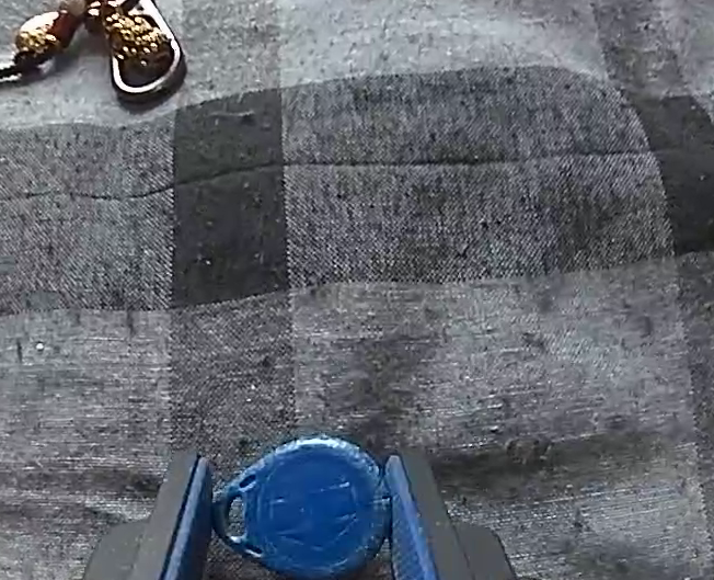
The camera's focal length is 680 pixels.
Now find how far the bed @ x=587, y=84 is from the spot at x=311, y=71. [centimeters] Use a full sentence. In the real scene, the spot at x=311, y=71 and the bed @ x=587, y=84 are separated by 7.1 cm, point to point.
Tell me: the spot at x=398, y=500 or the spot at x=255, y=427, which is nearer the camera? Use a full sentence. Of the spot at x=255, y=427 and the spot at x=398, y=500, the one nearer the lens is the spot at x=398, y=500.
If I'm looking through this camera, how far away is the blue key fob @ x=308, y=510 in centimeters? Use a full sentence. Relative to the camera, the blue key fob @ x=308, y=510 sits at a depth of 11.3 cm.
